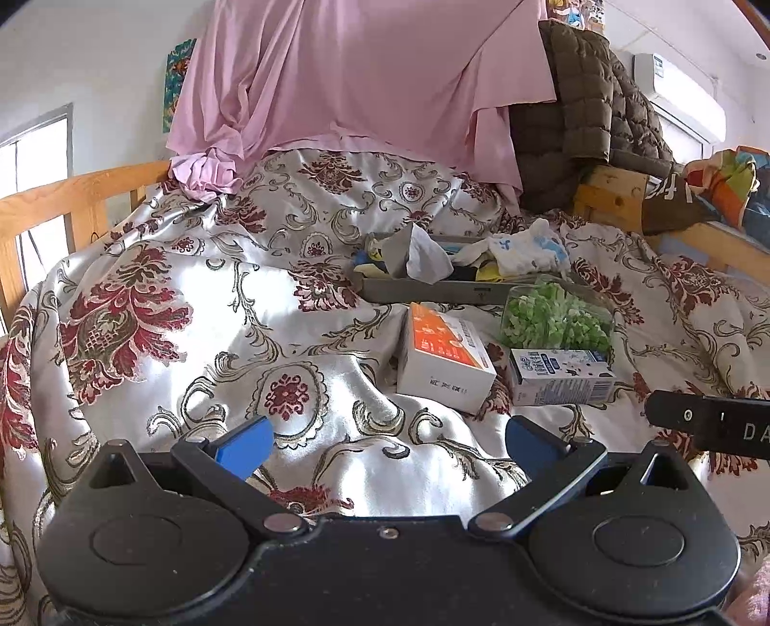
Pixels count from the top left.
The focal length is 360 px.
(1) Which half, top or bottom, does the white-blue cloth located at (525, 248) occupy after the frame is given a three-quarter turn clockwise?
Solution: Top.
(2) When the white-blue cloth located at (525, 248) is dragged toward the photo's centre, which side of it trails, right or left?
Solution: Right.
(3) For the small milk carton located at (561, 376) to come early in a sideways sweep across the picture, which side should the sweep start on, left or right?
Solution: Right.
